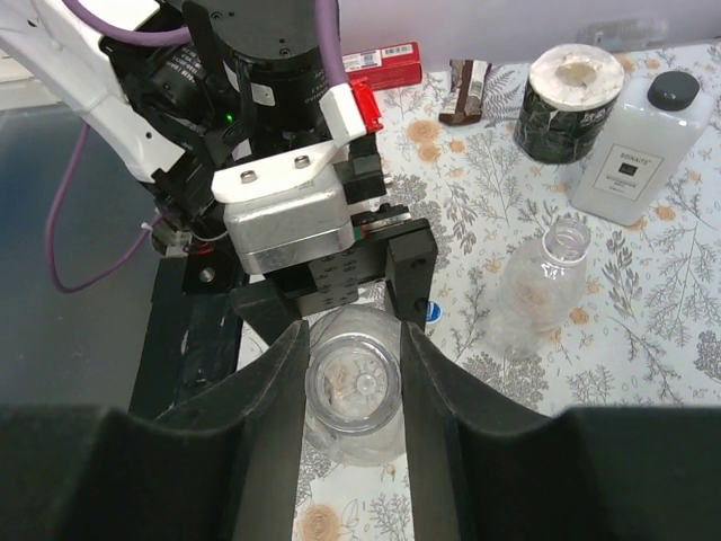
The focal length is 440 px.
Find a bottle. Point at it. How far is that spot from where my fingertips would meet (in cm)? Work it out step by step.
Where the fingertips would meet: pixel (356, 332), depth ~ 14.9 cm
Bottle: pixel (659, 118), depth ~ 38.5 cm
Forward = object depth - fingertip depth = 38.5 - 14.9 = 23.6 cm
Right of the fingertips ~ 26.4 cm
Down from the fingertips ~ -15.7 cm
Distance = sqrt(forward**2 + right**2 + down**2) = sqrt(23.6**2 + 26.4**2 + (-15.7)**2) = 38.7 cm
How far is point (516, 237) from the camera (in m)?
0.533
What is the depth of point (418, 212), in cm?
56.9
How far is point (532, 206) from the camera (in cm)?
54.7
